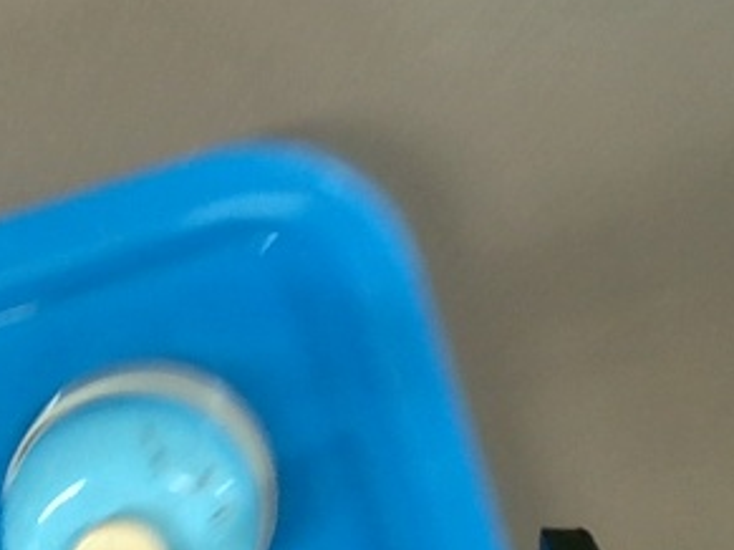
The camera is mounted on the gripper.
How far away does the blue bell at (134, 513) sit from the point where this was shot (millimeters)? 209 mm
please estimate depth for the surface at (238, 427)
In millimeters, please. 230 mm
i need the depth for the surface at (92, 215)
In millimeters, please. 200 mm
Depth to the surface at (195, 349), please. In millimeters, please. 239 mm
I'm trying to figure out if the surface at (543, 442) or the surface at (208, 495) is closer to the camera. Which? The surface at (208, 495)
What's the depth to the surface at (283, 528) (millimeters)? 250 mm
